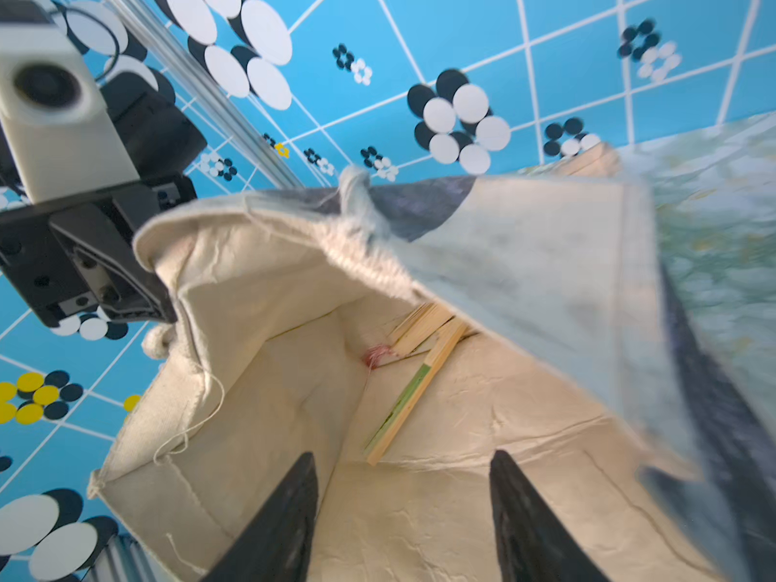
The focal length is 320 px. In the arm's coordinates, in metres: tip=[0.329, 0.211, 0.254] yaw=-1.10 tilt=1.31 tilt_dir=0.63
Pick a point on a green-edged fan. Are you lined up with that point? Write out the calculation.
Green-edged fan: pixel (405, 403)
Where the gripper would land, going straight down: (561, 580)
Error right in the picture: about -0.113 m
Error up in the picture: about 0.148 m
Picture right, in the arm's axes = (cos(yaw), sin(yaw)) = (cos(-1.10), sin(-1.10)) = (0.454, -0.891)
Picture up, in the arm's axes = (-sin(yaw), cos(yaw)) = (0.891, 0.454)
Move = error right * picture right + error up * picture up = -0.113 * (0.454, -0.891) + 0.148 * (0.891, 0.454) = (0.081, 0.168) m
Target = tip + move = (0.329, 0.211) + (0.081, 0.168) = (0.410, 0.379) m
Distance to move = sqrt(0.081^2 + 0.168^2) = 0.187 m
Lined up (within 0.02 m)? 0.187 >= 0.02, so no
